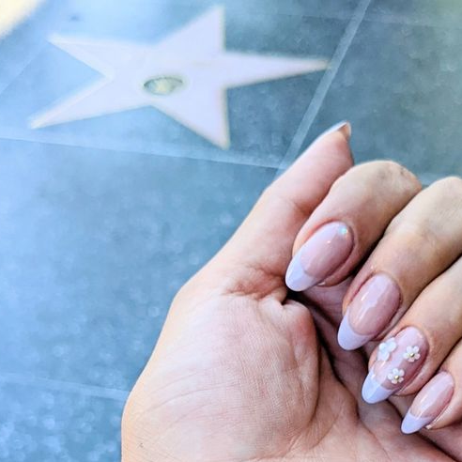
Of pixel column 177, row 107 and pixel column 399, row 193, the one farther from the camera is pixel column 177, row 107.
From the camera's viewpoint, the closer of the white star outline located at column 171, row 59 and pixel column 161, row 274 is pixel column 161, row 274.
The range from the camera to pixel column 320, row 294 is 5 ft.
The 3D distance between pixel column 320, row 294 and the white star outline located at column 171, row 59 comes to 6 ft.
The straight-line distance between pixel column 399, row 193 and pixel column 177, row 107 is 6 ft.
